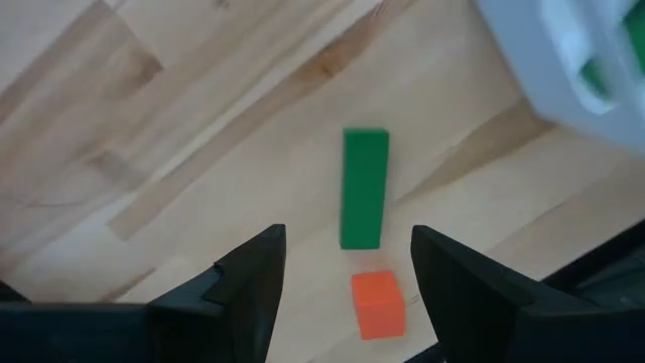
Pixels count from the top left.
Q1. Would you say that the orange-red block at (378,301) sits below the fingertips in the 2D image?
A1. Yes.

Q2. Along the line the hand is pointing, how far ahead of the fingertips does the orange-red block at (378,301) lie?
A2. 7.2 centimeters forward.

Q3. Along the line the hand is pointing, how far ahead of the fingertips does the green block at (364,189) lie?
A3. 9.0 centimeters forward.

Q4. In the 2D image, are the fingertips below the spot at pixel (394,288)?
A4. No.

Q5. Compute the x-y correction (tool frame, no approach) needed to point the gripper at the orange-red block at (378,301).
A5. That's 2.3 centimeters right and 8.5 centimeters down.

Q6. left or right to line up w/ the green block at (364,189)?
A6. right

